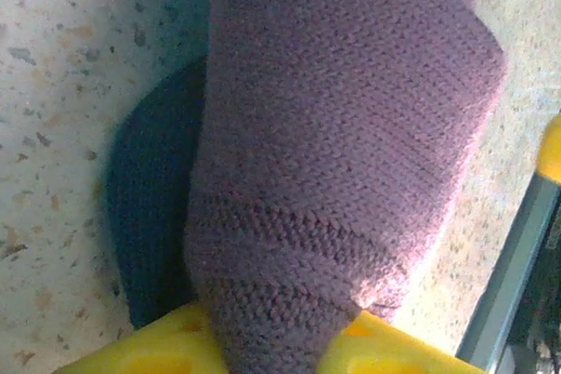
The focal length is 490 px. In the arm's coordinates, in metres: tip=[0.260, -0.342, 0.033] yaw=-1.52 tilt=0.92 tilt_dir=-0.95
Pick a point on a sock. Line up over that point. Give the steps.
Sock: at (355, 70)
Where the gripper would land: (190, 303)
Error right in the image ≈ -0.006 m, after correcting for the viewing angle (in raw pixels, the point is right of the landing spot)
Error up in the image ≈ 0.047 m
Image right, in the arm's axes = (cos(yaw), sin(yaw)) = (cos(-1.52), sin(-1.52)) = (0.051, -0.999)
Image up, in the arm's axes = (-sin(yaw), cos(yaw)) = (0.999, 0.051)
Move = error right * image right + error up * image up = -0.006 * (0.051, -0.999) + 0.047 * (0.999, 0.051) = (0.047, 0.008) m
Target = tip + move = (0.260, -0.342) + (0.047, 0.008) = (0.307, -0.334) m
Length of the move = sqrt(0.047^2 + 0.008^2) = 0.048 m
Lined up already (within 0.02 m)? 0.048 >= 0.02, so no
